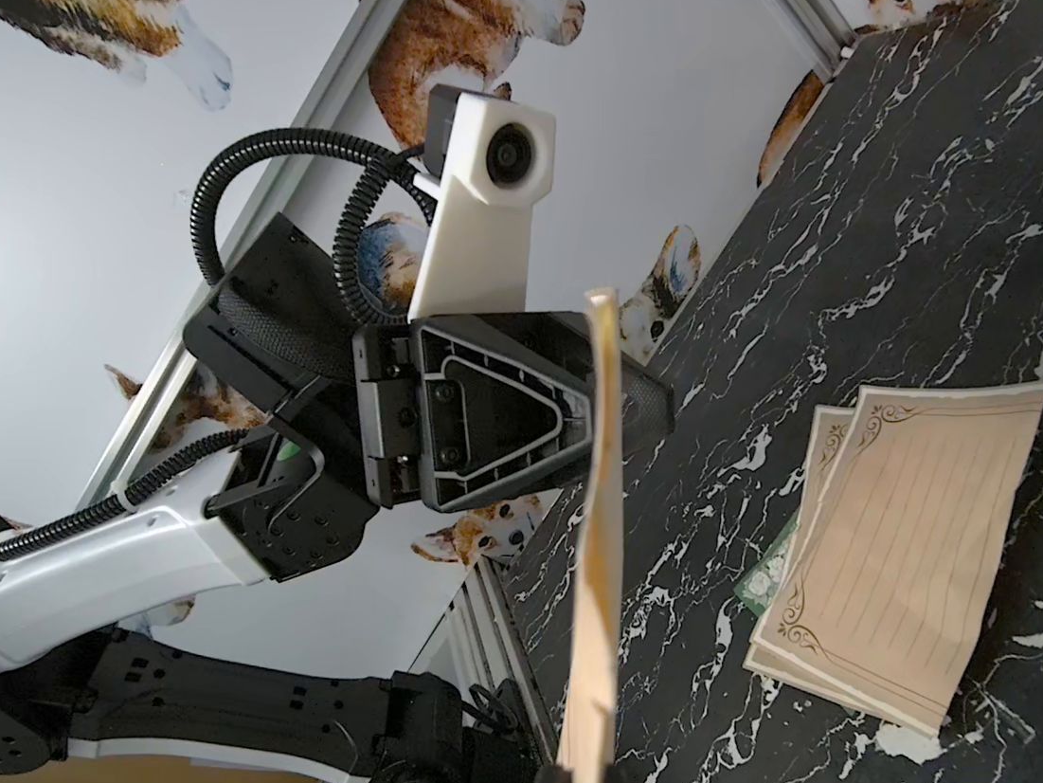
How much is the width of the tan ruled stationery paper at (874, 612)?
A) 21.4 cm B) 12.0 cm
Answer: B
